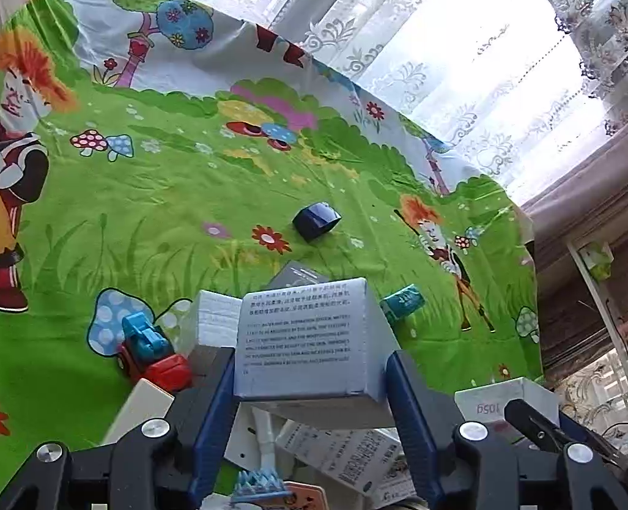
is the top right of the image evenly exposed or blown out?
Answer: quite bright, partly washed out
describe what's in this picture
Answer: A two-fingered gripper holds a white box with printed text over a green cartoon-patterned cloth scattered with small toys and other boxes, with curtains in the background.
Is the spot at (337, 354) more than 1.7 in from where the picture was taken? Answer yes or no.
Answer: Yes
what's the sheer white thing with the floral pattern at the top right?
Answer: lace curtain
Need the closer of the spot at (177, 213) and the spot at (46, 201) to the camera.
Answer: The spot at (46, 201)
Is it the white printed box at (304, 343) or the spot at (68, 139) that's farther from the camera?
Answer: The spot at (68, 139)
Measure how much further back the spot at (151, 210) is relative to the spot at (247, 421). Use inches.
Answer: 2.3 in
